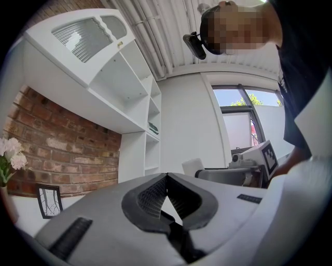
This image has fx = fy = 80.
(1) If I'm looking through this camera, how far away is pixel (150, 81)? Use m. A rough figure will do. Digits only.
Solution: 0.72
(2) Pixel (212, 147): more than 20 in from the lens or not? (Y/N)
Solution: Y.
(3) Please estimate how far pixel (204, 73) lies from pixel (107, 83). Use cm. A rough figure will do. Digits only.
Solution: 185
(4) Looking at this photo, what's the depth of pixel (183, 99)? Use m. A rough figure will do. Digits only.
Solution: 1.31
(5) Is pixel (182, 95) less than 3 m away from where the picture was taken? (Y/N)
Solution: Y.
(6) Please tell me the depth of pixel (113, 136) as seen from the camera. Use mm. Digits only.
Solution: 609
